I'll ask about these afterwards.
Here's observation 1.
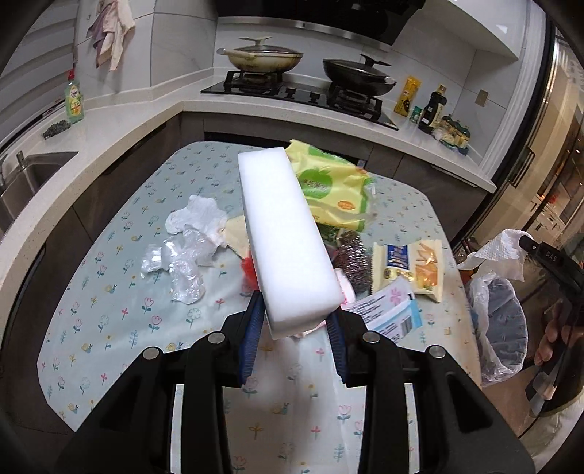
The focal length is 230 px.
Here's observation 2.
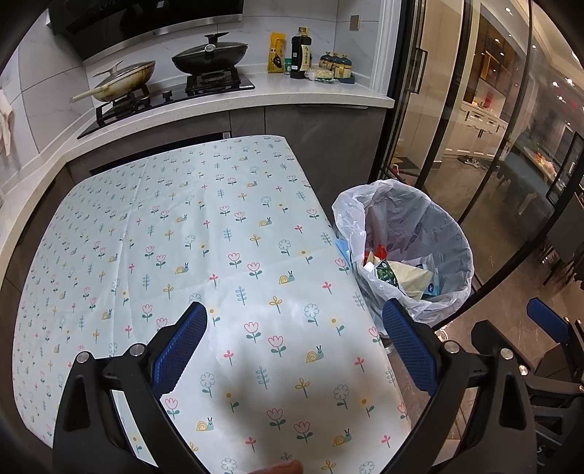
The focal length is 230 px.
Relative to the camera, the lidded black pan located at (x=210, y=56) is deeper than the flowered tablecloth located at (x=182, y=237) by 27.2 cm.
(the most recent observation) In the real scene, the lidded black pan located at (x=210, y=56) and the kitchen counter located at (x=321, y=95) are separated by 43.9 cm, point to point.
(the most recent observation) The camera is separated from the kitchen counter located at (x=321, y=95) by 66.1 cm.
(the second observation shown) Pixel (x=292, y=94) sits 63.4 cm from the camera.
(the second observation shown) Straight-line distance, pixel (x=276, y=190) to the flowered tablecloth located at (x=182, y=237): 17.2 cm.
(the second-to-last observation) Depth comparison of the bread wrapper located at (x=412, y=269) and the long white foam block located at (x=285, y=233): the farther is the bread wrapper.
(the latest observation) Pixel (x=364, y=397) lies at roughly 17.5 cm from the camera.
